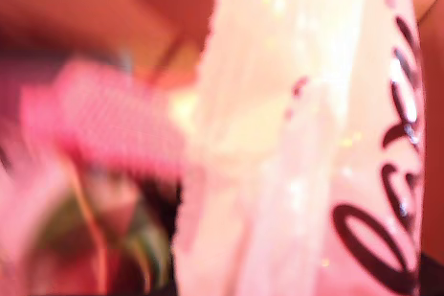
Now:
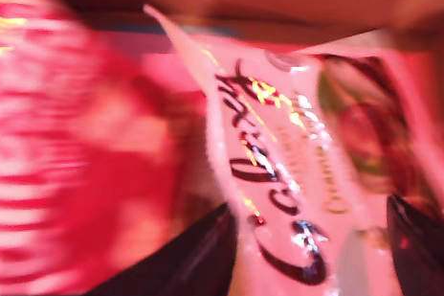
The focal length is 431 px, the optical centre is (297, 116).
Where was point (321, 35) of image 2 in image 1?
hidden
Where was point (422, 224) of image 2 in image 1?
on the gripper
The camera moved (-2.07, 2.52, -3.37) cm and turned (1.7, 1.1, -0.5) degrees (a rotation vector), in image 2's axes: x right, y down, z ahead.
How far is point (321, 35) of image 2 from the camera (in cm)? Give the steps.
Same point in image 1: hidden, so can't triangulate
Estimated depth ≈ 23.2 cm
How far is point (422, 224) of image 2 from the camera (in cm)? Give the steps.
Same point in image 1: it moves with the camera, so can't triangulate
Estimated depth ≈ 10.9 cm
